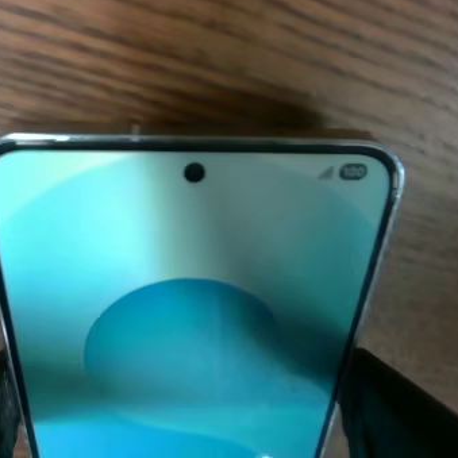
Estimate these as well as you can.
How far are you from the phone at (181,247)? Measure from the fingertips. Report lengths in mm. 35 mm.
